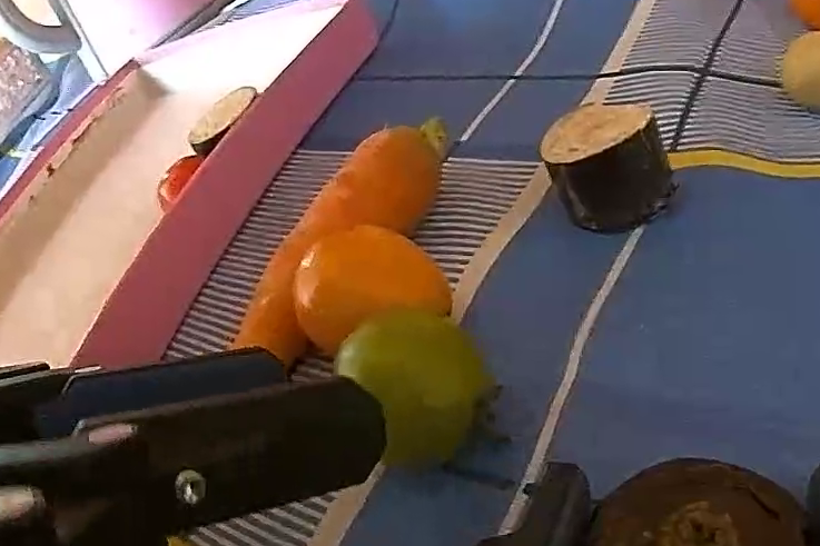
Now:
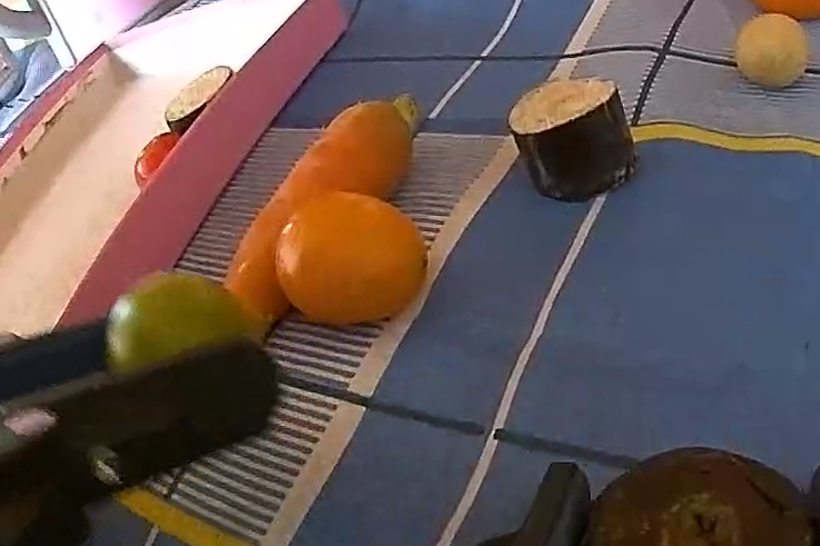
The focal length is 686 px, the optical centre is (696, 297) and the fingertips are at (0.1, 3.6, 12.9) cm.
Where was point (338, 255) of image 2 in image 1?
[356, 292]
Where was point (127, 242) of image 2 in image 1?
[150, 267]
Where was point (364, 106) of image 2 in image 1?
[391, 131]
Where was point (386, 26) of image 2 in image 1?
[418, 42]
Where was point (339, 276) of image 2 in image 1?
[358, 315]
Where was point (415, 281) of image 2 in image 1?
[439, 321]
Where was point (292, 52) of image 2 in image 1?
[319, 72]
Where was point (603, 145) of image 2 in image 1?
[640, 174]
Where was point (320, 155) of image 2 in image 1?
[345, 183]
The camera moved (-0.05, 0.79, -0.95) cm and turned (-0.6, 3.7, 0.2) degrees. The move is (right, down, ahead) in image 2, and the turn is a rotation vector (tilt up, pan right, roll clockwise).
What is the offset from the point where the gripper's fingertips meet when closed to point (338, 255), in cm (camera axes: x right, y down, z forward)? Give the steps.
Match in image 1: (356, 292)
Lens distortion: too large to triangulate
Depth by eye ≈ 14.5 cm
Right of the camera ≈ -8.4 cm
Down from the camera ≈ -1.0 cm
From the fingertips = (right, down, depth) − fingertips = (-8.4, -1.0, 14.5) − (0.1, 3.6, 12.9) = (-8.5, -4.6, 1.6) cm
Between the fingers? no
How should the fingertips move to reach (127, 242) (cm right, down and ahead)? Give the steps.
Match in image 1: (150, 267)
Lens distortion: too large to triangulate
Depth by eye ≈ 15.3 cm
Right of the camera ≈ -17.1 cm
Down from the camera ≈ -1.6 cm
From the fingertips = (right, down, depth) − fingertips = (-17.1, -1.6, 15.3) − (0.1, 3.6, 12.9) = (-17.2, -5.2, 2.4) cm
Between the fingers? no
